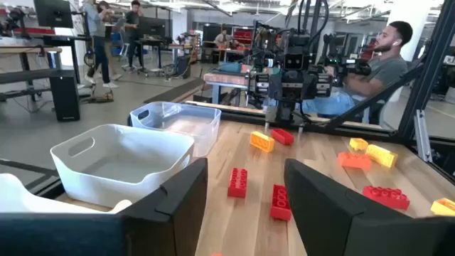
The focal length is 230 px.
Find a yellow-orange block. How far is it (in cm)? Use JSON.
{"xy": [261, 141], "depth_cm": 59.2}
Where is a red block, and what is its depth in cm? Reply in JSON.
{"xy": [237, 182], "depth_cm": 41.0}
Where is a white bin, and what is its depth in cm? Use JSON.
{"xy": [116, 162], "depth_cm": 46.2}
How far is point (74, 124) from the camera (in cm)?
287.1
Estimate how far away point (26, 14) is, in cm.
310.0
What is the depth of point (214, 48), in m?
4.44
